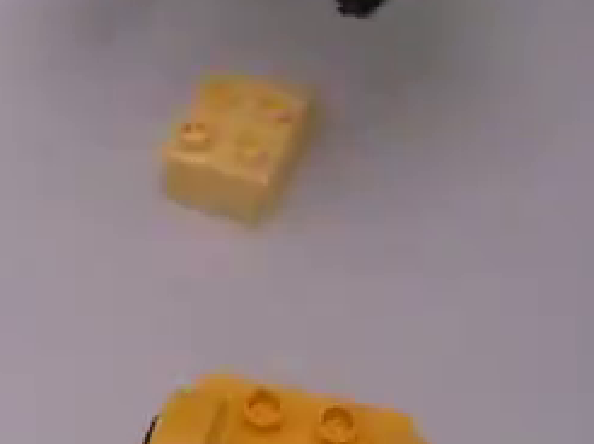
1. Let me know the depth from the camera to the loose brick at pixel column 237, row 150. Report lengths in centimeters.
25.7 centimeters
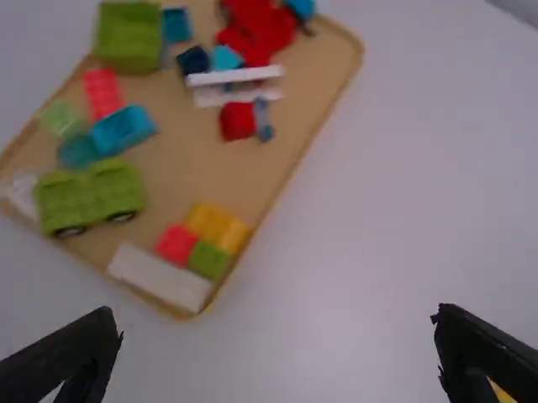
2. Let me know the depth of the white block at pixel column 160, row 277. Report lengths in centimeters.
31.6 centimeters
